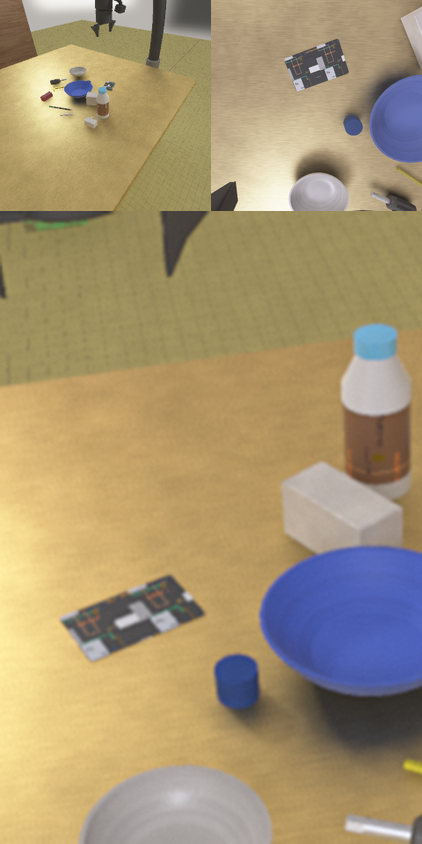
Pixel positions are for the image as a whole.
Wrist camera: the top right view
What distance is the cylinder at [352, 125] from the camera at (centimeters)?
34.5cm
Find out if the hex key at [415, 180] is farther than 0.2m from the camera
yes
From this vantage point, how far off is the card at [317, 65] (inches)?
13.3in
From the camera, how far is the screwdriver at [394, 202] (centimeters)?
38.8cm
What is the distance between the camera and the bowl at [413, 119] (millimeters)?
362mm
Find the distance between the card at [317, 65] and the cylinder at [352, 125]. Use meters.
0.107m
